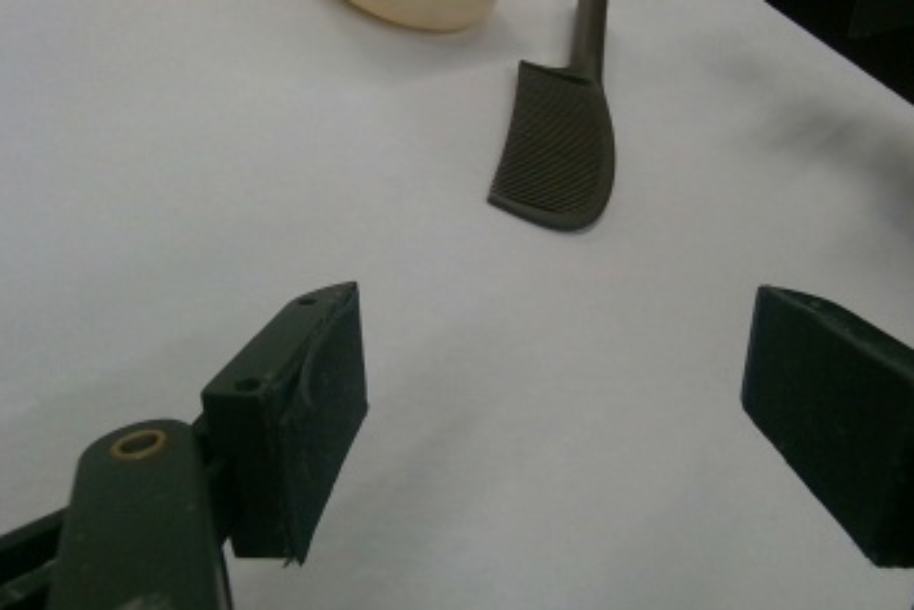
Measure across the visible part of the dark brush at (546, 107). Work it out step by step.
Real span ~ 4.9 cm
Edge pixels: (513, 99), (609, 122)
Span in pixels = sqrt((609 - 513)**2 + (122 - 99)**2) = 99 px
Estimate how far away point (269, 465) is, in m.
0.07
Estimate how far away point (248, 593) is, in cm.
12.2
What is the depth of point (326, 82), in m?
0.23
